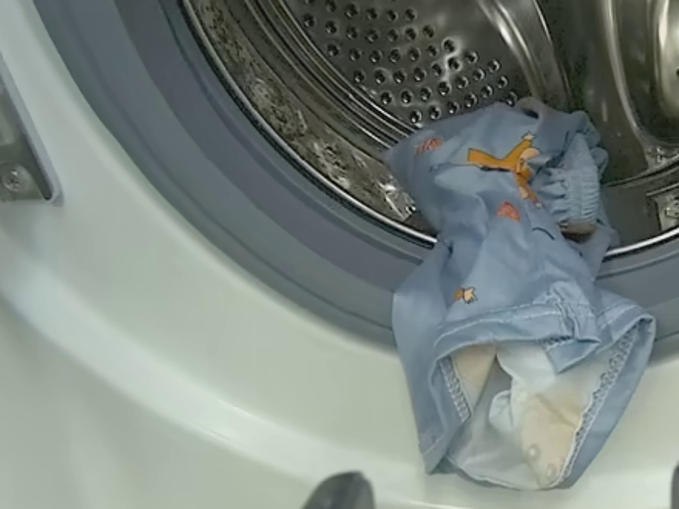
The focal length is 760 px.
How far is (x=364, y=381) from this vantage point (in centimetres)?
33.6

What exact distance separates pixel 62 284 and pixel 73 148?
60mm

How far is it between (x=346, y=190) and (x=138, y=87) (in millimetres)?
121

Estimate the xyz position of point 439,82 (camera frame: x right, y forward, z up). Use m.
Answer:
(0.077, 0.611, 0.132)

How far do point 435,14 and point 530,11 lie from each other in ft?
0.23

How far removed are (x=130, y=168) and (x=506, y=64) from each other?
1.191ft

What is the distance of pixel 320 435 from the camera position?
13.96 inches

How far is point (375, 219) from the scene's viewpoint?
0.38 m

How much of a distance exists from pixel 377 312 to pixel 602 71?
1.123 feet

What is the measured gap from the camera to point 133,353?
343 millimetres

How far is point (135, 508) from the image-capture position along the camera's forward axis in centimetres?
38.0

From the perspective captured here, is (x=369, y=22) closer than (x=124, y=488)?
No

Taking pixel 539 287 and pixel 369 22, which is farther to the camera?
pixel 369 22

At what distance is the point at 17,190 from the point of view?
0.31m

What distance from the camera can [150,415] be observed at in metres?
0.34

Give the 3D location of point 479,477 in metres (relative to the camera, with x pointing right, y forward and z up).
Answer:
(0.056, 0.307, -0.093)

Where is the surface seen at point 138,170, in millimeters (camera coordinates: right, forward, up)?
(-69, 301, 28)

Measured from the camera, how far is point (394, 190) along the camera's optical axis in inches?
15.81

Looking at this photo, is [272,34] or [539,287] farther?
[272,34]

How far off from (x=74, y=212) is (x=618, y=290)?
209 mm

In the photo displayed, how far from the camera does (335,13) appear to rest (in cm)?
60.6
